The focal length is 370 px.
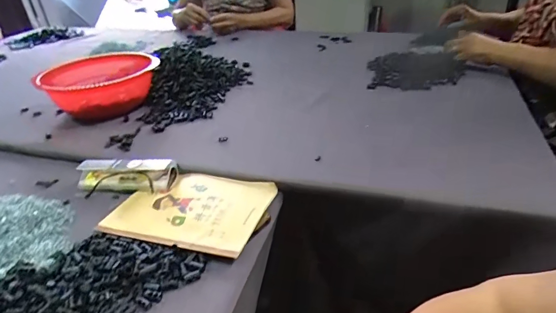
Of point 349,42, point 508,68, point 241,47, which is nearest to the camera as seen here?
point 508,68

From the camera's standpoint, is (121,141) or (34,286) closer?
(34,286)

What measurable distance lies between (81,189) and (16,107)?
0.460 metres

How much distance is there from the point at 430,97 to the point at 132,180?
0.654 meters

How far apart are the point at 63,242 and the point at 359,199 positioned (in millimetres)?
396

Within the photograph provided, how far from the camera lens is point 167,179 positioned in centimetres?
57.3

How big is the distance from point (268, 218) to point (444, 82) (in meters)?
0.583

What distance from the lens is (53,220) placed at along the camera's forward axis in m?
0.516

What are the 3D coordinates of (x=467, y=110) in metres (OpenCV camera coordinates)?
(0.438, -0.107, 0.854)

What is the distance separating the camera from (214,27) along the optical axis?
136.5 centimetres

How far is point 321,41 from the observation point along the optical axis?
1.180 m

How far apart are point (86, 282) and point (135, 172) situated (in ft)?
0.663

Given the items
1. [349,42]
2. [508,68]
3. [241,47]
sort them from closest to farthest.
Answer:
[508,68]
[349,42]
[241,47]

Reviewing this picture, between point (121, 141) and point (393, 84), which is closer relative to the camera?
point (121, 141)

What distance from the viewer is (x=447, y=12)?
108.7cm

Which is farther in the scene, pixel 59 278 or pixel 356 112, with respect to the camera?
pixel 356 112

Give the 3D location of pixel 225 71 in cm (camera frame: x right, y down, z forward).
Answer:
(-13.2, -21.4, 92.2)

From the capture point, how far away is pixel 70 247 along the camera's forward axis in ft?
1.542

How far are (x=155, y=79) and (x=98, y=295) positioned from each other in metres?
0.585

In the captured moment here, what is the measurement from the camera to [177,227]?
0.477 metres

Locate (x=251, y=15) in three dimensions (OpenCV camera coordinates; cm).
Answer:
(-11.2, -59.8, 156.3)

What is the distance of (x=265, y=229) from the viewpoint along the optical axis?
1.552 feet

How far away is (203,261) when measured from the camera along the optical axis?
43.0 cm
